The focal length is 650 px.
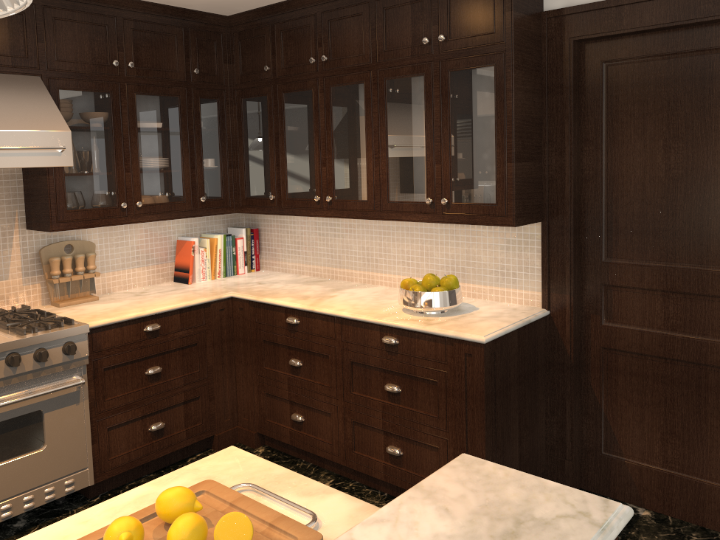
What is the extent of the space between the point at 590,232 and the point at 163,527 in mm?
2392

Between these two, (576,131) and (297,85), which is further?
(297,85)

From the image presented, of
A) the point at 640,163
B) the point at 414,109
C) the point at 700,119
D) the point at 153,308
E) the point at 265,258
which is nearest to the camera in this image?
the point at 700,119

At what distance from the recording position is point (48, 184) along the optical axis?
3.29 metres

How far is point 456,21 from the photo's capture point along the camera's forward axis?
117 inches

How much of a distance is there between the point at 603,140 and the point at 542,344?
102cm

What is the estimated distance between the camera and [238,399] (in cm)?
396

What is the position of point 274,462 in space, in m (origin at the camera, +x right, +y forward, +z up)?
(-0.47, 3.73, -1.06)

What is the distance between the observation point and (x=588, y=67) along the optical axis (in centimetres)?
298

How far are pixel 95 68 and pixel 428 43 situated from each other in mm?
1781

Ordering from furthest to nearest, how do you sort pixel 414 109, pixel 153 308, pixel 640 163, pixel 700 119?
pixel 153 308
pixel 414 109
pixel 640 163
pixel 700 119

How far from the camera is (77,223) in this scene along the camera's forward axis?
11.2 ft

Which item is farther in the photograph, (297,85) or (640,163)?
(297,85)

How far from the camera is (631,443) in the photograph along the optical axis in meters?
3.16

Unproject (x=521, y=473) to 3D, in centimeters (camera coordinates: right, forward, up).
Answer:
(29, 121, -36)

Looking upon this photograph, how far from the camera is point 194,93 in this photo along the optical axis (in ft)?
12.7

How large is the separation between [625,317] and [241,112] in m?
2.53

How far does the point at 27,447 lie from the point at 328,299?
159 cm

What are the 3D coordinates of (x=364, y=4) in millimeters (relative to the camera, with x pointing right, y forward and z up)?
(21, 3298, 1387)

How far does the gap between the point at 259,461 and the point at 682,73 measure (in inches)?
92.7

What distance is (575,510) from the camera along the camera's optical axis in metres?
1.08

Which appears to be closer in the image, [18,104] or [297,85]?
[18,104]

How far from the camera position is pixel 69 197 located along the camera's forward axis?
339 centimetres
